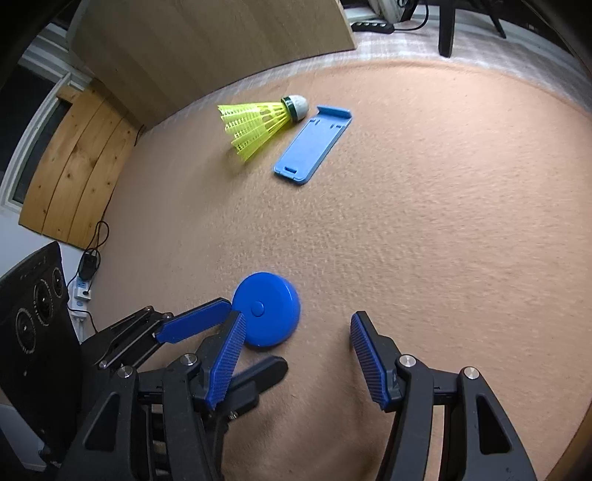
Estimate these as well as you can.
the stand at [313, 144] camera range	17.3cm
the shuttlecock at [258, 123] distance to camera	17.4cm
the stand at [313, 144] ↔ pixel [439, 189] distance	10.6cm
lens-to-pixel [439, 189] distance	12.3cm
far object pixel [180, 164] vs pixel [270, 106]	Pixel [180, 164]
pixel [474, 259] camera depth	10.4cm
